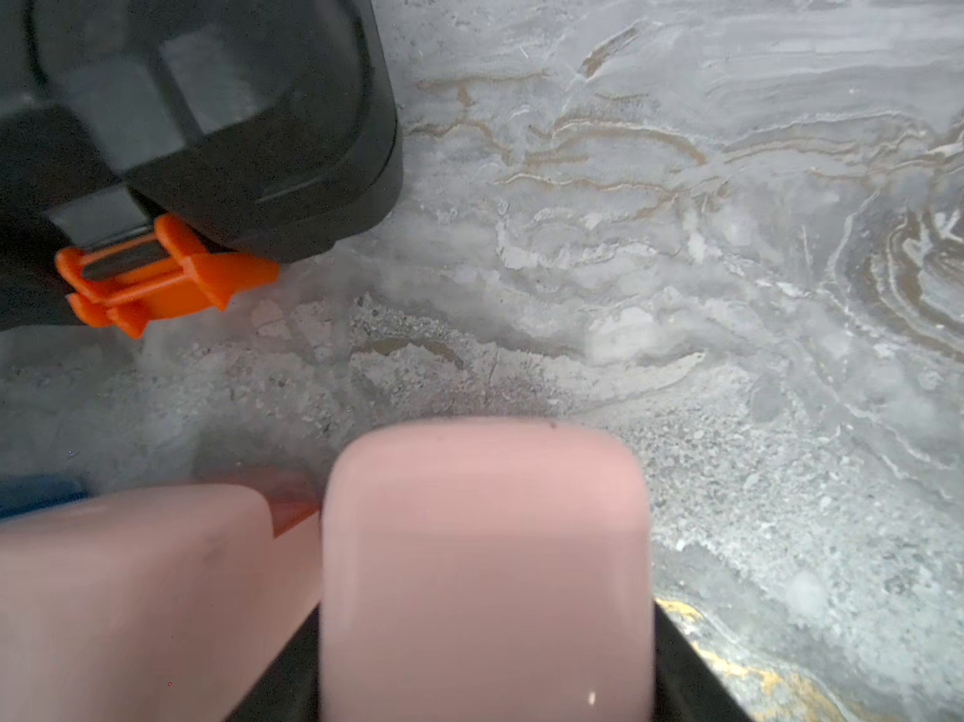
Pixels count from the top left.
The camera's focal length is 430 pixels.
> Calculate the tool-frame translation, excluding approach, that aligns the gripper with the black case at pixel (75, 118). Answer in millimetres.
It's 79 millimetres left and 90 millimetres up.
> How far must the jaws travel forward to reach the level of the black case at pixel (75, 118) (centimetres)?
3.0 centimetres forward.
